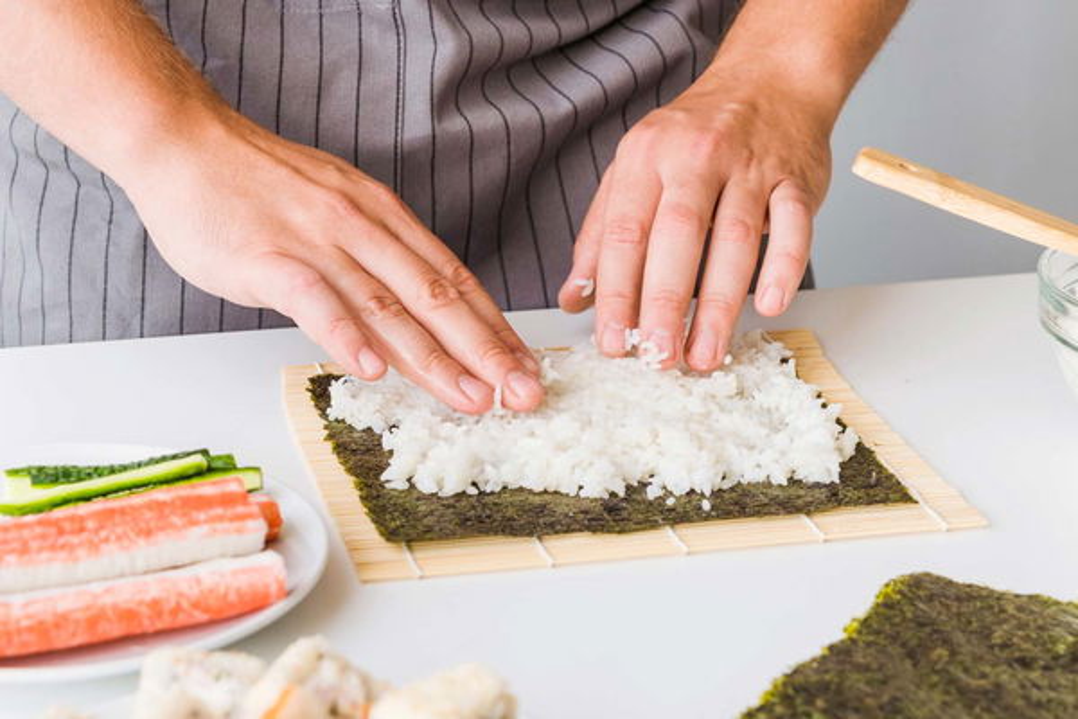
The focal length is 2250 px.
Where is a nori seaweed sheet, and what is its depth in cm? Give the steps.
Pixel: (574, 509)
Endpoints: (358, 488), (908, 498)
Span in the image = sqrt((908 - 358)**2 + (498 - 488)**2) = 550 px
Real span ~ 20.6 cm
Distance = focal length * real span / span in the image = 2250 * 20.6 / 550 = 84.3 cm
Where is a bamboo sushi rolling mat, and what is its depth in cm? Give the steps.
Pixel: (633, 545)
Endpoints: (331, 513), (956, 491)
Span in the image = sqrt((956 - 331)**2 + (513 - 491)**2) = 625 px
Real span ~ 23.2 cm
Distance = focal length * real span / span in the image = 2250 * 23.2 / 625 = 83.5 cm
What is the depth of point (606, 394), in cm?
91.2
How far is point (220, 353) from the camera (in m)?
0.997
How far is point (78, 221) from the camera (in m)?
1.132
